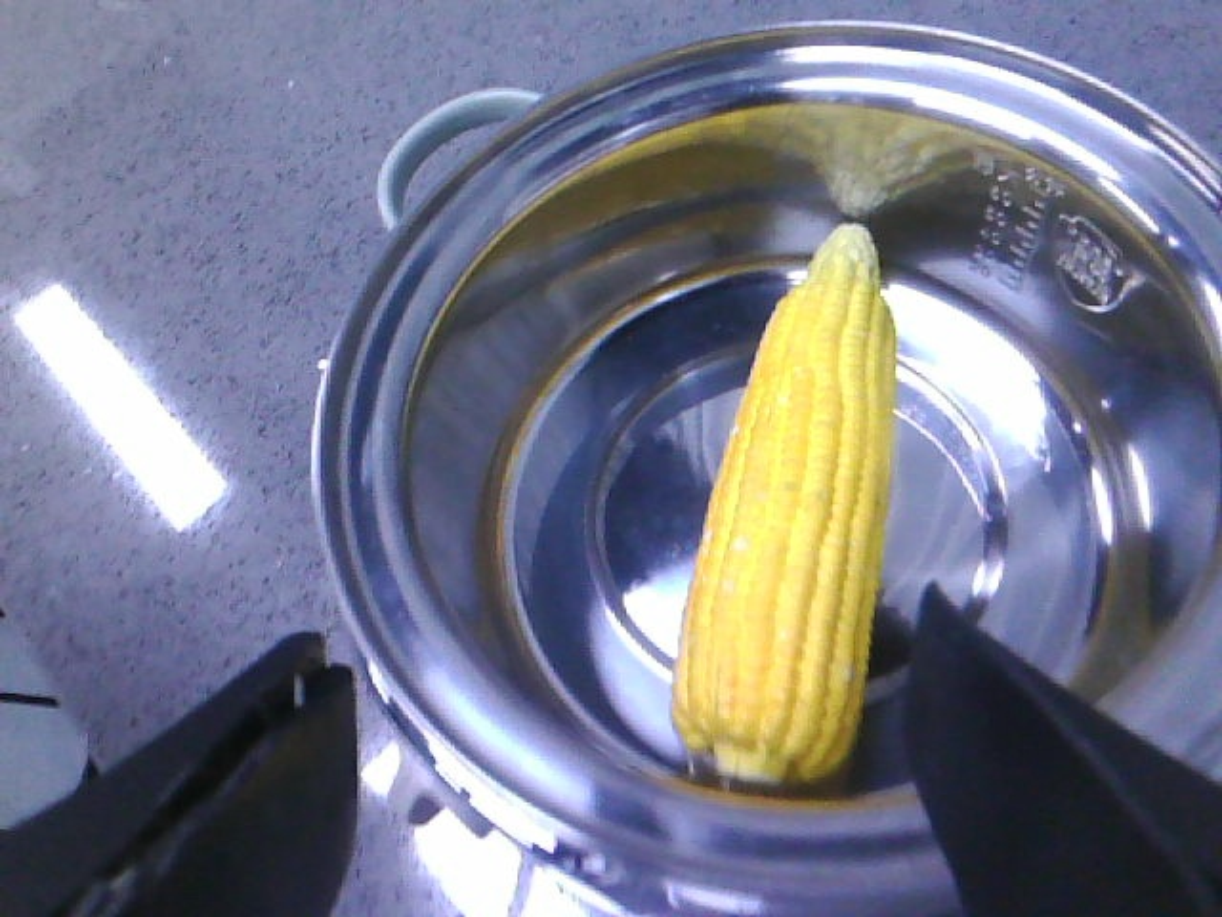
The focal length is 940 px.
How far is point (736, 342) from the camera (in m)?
0.337
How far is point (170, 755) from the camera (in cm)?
8.4
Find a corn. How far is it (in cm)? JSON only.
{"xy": [774, 644], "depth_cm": 23.6}
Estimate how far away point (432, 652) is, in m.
0.212
